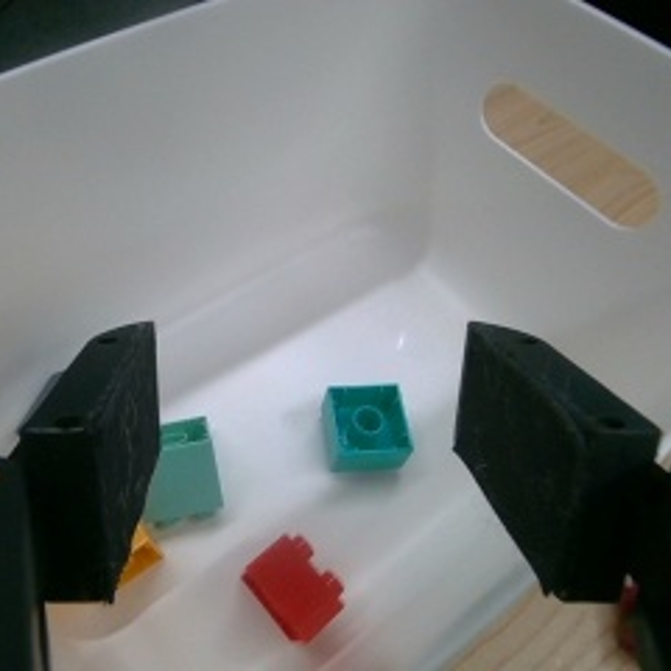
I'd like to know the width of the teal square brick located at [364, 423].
roughly 33 mm
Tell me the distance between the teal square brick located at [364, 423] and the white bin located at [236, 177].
roughly 120 mm
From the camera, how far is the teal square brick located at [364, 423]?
roughly 259 mm
